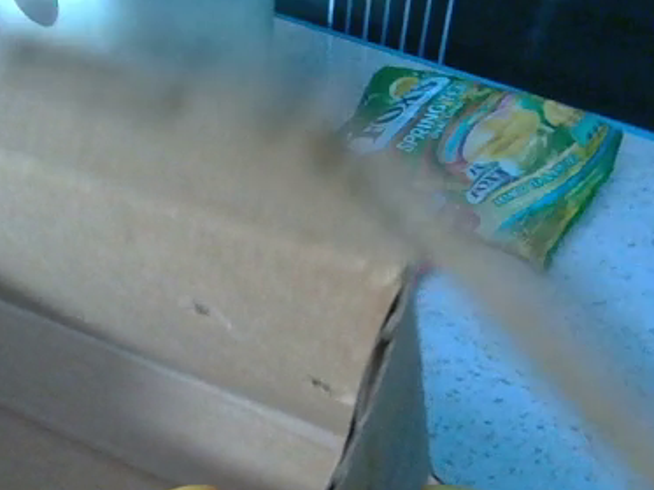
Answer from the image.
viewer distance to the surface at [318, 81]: 511 millimetres
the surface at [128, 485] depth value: 247 millimetres
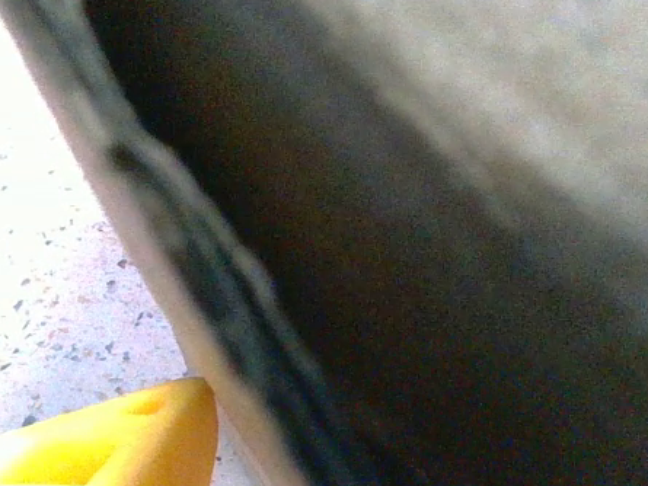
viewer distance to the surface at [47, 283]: 169 millimetres
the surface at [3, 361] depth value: 161 millimetres
